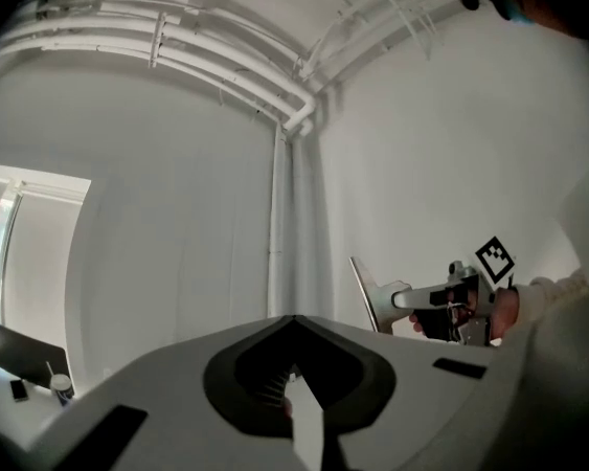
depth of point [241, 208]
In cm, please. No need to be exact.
112 cm
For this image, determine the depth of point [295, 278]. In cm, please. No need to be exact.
121 cm
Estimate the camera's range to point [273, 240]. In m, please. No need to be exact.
1.13 m
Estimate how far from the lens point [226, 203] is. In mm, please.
1049 mm
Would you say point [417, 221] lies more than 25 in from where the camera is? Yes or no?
yes
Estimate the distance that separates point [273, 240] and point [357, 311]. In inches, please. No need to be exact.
34 in
